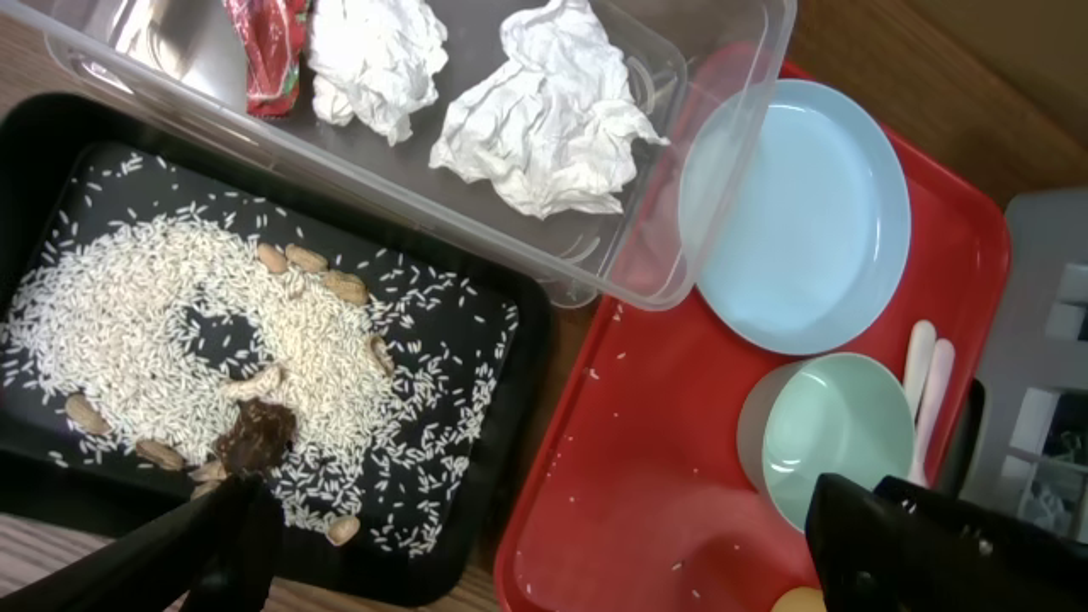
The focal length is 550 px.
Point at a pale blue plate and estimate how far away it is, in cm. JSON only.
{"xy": [803, 272], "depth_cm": 39.2}
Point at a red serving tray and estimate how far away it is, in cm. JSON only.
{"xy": [643, 527], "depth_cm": 36.1}
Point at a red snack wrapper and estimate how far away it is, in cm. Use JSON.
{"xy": [266, 45], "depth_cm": 29.4}
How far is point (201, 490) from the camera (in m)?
0.294
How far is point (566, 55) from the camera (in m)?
0.337
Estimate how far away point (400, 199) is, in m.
0.227
